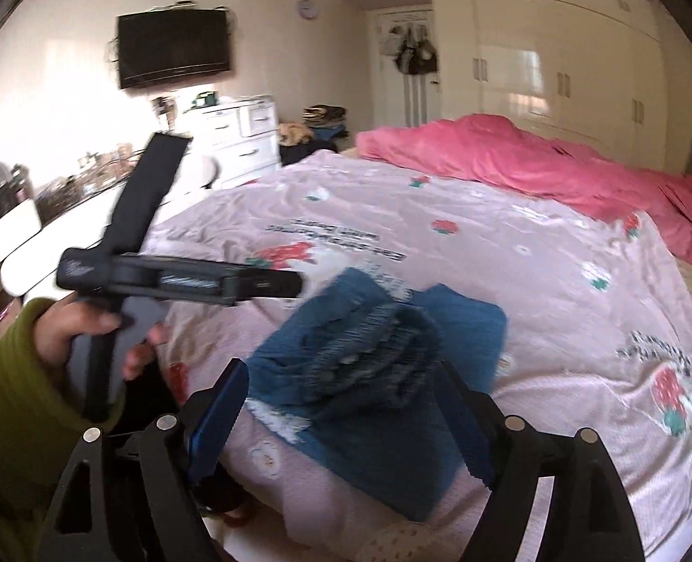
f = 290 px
Could you estimate how far the pants near (381, 357) is from the camera?
Relative to the camera, the pants near (381, 357) sits at a depth of 21.4 centimetres.

How far from the camera would you say the spot at pixel (491, 239) is?
The camera sees the spot at pixel (491, 239) at a depth of 46.3 centimetres.

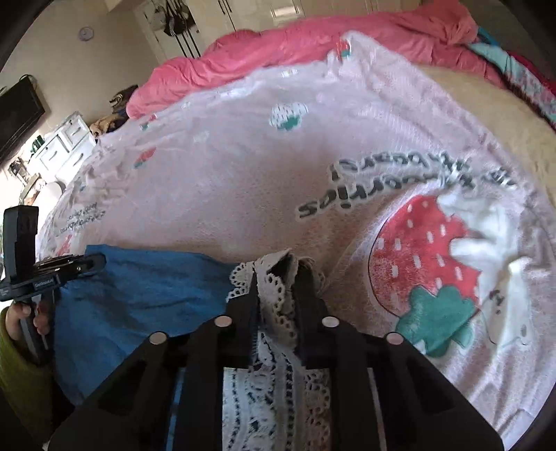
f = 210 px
Could you estimate how far the pants near (139, 298) is from the camera?
Relative to the camera, the pants near (139, 298) sits at a depth of 15.4 centimetres.

How far from the camera would you say the crumpled pink duvet near (295, 45) is?
The camera sees the crumpled pink duvet near (295, 45) at a depth of 48.2 centimetres.

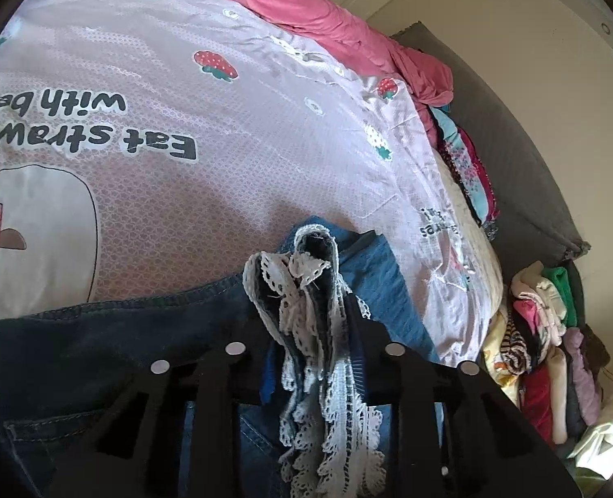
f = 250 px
Could you estimate how far the spot at pixel (350, 437) is from the camera?
Relative to the camera, the spot at pixel (350, 437) sits at a depth of 8.2 centimetres.

How far from the camera would you say the strawberry bedsheet near (240, 178) is?
The camera sees the strawberry bedsheet near (240, 178) at a depth of 17.2 centimetres.

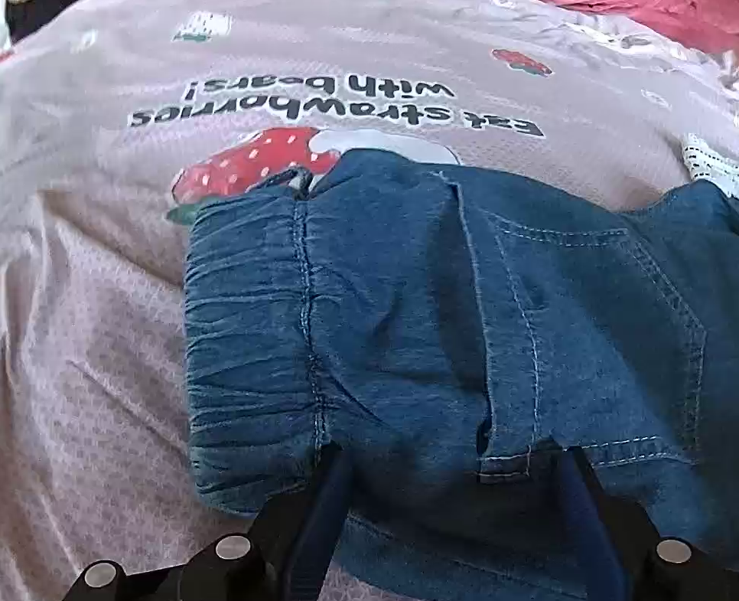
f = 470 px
Could you estimate how far the spot at pixel (210, 177) is from the camera?
Relative to the camera, the spot at pixel (210, 177) sits at a depth of 22.9 centimetres.

How far from the camera would you say the spot at pixel (552, 521) is?
The camera sees the spot at pixel (552, 521) at a depth of 10.2 centimetres.

